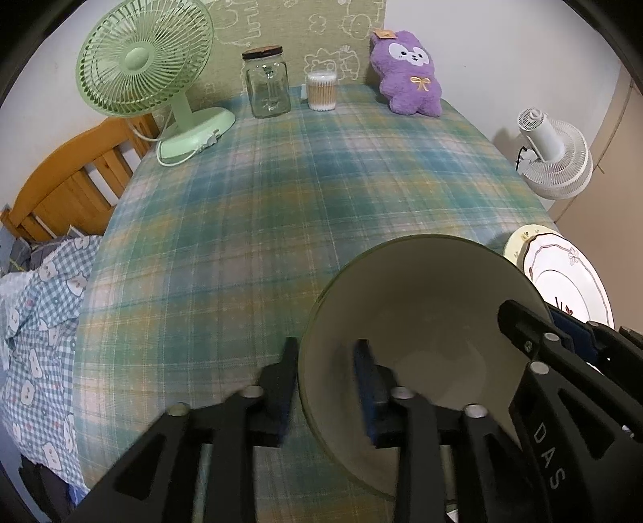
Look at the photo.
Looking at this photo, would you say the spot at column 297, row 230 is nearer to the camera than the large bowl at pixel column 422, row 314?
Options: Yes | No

No

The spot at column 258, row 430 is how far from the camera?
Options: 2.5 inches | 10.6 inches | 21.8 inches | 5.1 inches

2.5 inches

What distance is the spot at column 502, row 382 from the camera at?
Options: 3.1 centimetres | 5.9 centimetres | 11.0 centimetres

11.0 centimetres

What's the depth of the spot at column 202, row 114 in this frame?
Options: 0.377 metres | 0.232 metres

0.377 metres

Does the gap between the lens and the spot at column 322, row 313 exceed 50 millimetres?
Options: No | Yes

Yes

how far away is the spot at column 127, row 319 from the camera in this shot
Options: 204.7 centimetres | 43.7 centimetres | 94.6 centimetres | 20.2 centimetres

20.2 centimetres

